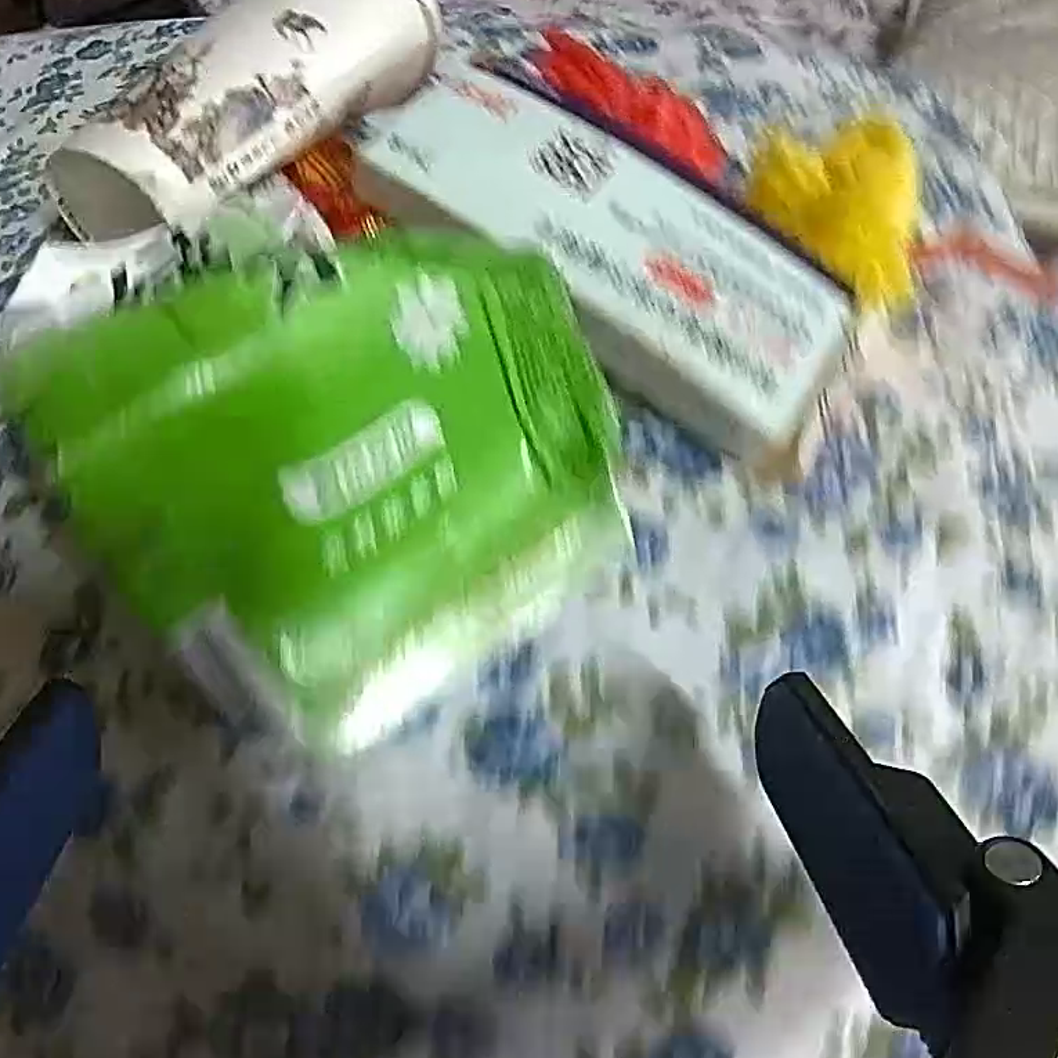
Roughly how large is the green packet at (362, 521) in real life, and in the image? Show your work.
Real size ≈ 6.5 cm
Endpoints: (241, 257), (438, 685)
Size in the image = √((438 - 241)² + (685 - 257)²) = 471 px
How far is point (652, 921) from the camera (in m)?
0.110
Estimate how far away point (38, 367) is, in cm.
10.2
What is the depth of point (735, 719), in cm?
13.1
